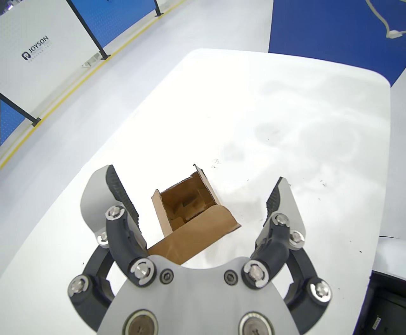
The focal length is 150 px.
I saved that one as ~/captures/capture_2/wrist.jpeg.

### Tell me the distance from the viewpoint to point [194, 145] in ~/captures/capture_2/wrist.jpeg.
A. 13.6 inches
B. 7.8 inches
A

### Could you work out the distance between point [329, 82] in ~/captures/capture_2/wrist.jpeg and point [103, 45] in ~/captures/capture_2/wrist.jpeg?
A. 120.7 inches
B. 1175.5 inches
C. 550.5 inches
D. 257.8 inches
A

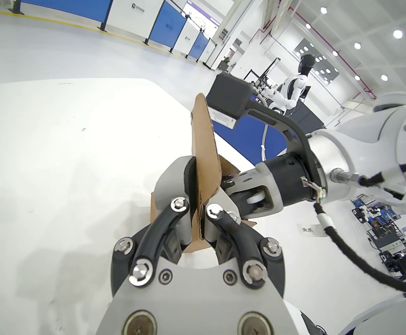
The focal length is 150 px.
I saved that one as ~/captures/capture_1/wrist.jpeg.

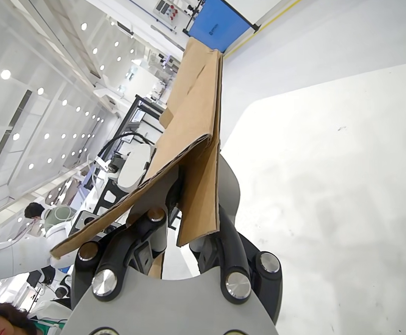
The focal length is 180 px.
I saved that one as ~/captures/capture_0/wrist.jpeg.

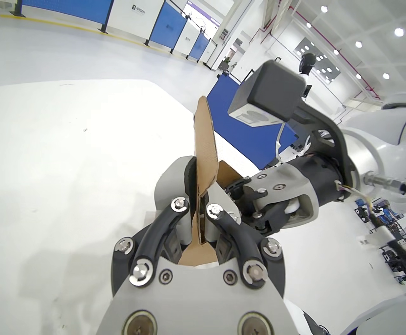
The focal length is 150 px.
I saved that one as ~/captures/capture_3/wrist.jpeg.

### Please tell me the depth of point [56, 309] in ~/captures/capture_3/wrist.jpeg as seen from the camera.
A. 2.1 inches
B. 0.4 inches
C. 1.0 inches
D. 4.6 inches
D

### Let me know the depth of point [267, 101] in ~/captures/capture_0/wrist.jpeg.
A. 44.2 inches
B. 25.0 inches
B

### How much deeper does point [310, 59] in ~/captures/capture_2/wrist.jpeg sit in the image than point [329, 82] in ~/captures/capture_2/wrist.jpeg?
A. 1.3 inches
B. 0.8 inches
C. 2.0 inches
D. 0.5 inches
C

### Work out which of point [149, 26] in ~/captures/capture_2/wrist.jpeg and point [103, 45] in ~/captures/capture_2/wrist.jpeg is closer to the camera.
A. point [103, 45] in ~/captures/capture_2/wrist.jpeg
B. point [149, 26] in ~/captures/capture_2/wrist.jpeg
A

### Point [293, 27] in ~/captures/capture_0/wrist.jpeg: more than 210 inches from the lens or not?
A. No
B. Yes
A

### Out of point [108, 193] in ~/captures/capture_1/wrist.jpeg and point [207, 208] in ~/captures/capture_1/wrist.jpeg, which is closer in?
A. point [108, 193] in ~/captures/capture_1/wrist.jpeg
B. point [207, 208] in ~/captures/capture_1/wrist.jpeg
B

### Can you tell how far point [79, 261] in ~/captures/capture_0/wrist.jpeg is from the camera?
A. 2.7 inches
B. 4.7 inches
A

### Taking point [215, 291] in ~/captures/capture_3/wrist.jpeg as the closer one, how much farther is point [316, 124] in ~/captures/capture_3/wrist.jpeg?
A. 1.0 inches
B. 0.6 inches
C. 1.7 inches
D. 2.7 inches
D

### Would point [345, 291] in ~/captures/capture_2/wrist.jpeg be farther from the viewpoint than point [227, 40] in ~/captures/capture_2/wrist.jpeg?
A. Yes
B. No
B

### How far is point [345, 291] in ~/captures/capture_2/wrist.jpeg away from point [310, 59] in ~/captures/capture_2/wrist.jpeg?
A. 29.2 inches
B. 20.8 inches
B

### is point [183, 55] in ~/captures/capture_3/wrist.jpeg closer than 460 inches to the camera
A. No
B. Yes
B

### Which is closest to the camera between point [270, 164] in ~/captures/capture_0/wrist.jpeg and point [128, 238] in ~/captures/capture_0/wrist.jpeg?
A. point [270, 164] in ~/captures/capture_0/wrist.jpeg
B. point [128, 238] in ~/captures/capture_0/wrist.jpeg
B

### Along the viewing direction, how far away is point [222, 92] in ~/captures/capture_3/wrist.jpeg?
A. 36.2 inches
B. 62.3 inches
A

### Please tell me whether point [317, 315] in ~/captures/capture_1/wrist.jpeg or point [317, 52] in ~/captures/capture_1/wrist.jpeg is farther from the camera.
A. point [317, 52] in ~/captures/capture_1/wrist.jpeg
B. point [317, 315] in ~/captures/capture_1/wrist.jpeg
A

